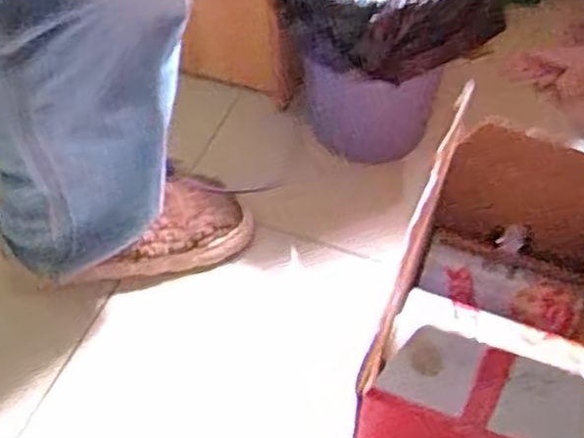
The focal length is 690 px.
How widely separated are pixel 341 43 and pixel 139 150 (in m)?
0.233

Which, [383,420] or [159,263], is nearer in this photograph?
[383,420]

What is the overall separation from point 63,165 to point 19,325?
0.763 m

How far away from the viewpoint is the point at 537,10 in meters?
1.110

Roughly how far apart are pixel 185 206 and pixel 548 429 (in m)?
0.501

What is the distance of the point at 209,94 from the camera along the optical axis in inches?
38.05

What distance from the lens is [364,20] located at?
67.6cm

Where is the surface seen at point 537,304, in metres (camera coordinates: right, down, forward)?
(0.182, 0.063, 0.506)

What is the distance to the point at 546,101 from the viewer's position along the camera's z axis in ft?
2.962

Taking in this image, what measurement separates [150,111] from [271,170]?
1.276ft

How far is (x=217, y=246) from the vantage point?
782 mm

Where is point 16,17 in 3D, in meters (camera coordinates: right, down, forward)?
(-0.177, -0.129, 0.455)

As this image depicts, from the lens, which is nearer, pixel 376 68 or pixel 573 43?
pixel 376 68

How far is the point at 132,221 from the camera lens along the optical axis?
662 millimetres

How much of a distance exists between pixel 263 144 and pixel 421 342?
0.634 metres

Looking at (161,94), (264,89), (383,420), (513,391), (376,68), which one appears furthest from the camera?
(264,89)

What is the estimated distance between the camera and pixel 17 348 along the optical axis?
1189 millimetres

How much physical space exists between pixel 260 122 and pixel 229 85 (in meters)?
0.066

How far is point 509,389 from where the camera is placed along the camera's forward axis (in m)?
0.348

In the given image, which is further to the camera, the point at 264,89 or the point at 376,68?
the point at 264,89

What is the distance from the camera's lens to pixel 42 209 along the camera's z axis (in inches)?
25.60

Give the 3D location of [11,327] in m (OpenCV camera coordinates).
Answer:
(-0.504, 0.196, 1.257)

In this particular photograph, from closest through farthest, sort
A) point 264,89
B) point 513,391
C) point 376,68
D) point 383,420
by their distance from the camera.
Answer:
point 513,391, point 383,420, point 376,68, point 264,89
